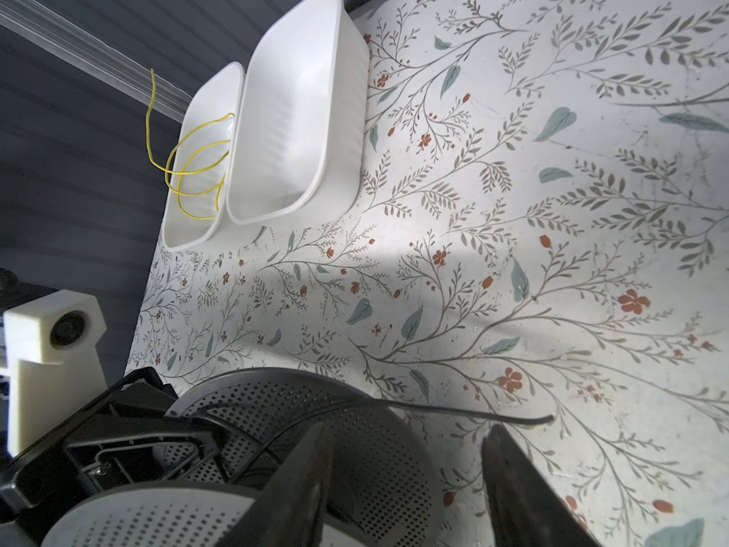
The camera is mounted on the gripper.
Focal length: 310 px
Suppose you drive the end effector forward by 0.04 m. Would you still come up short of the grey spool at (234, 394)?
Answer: yes
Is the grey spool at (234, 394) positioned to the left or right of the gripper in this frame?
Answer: left
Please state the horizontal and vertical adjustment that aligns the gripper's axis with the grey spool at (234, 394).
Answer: 0.101 m left, then 0.057 m down
